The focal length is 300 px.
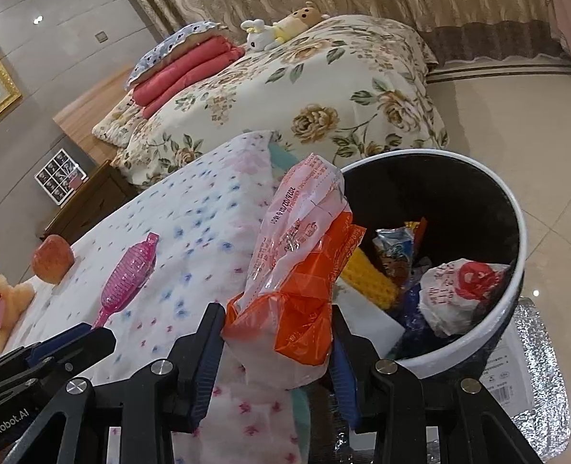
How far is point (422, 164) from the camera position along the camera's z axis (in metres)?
0.245

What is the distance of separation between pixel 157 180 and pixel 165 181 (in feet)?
3.144

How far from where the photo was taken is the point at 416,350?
216 mm

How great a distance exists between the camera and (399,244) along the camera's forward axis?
0.270 m

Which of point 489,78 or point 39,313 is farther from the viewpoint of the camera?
point 489,78

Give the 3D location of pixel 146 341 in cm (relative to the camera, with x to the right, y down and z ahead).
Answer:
(-11.1, 8.9, 20.8)

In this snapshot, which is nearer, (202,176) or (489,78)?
(202,176)

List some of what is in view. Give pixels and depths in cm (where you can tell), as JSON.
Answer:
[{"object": "tiled floor", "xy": [552, 137]}, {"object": "blue snack packet", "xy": [396, 247], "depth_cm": 27.2}, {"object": "trash bin", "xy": [509, 252], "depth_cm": 16.2}]

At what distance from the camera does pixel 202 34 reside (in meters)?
1.121

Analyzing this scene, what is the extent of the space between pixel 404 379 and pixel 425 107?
842mm

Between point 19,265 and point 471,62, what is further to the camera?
point 471,62

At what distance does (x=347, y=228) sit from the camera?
0.127m

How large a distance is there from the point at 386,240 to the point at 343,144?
62.7 centimetres

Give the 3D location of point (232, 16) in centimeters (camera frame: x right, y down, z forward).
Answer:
(-34.8, -150.6, 163.8)

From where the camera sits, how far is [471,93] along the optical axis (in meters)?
1.104

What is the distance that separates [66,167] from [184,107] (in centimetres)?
83.5

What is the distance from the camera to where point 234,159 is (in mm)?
368

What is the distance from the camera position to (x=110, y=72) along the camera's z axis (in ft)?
5.326
